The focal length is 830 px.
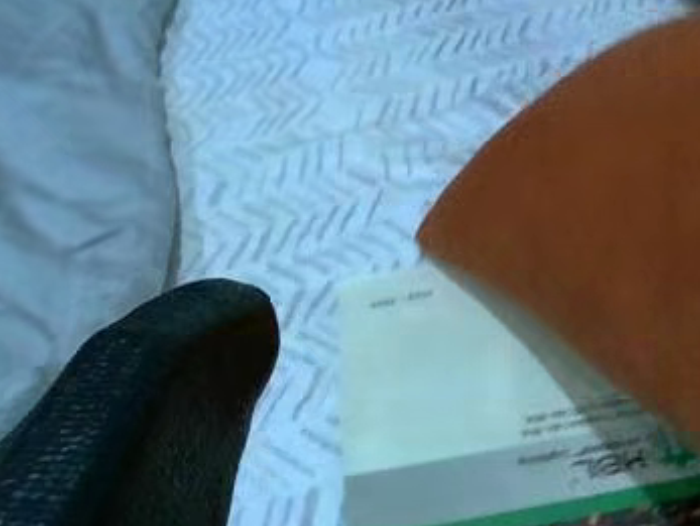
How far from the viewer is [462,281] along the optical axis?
1.581 feet

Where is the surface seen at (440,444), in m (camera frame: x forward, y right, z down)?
(0.405, 0.046, 0.091)

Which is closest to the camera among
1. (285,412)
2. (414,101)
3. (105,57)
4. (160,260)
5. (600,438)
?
(600,438)

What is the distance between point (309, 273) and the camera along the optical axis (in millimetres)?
524

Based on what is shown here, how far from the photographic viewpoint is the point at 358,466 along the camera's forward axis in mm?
409

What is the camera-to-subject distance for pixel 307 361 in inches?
18.54

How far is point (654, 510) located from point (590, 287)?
0.346 ft

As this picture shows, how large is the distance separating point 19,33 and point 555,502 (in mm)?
644

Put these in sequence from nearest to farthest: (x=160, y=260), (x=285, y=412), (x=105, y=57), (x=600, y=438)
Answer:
(x=600, y=438)
(x=285, y=412)
(x=160, y=260)
(x=105, y=57)

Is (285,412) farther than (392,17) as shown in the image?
No

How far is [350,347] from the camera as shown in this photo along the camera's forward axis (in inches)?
18.42

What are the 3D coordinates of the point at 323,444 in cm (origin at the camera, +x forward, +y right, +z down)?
(42.6, -1.3, 9.4)

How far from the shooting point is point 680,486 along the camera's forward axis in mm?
356

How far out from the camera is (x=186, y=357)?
0.08 metres

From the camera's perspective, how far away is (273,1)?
803 mm

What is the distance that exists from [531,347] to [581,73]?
0.15 m

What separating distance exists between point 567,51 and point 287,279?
0.30 metres

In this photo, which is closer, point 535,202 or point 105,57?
point 535,202

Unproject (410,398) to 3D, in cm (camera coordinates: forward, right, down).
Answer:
(43.0, 3.3, 7.2)

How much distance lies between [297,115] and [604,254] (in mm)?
359

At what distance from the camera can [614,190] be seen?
1.156 ft

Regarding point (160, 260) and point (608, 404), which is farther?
point (160, 260)

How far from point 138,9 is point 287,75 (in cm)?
18.2
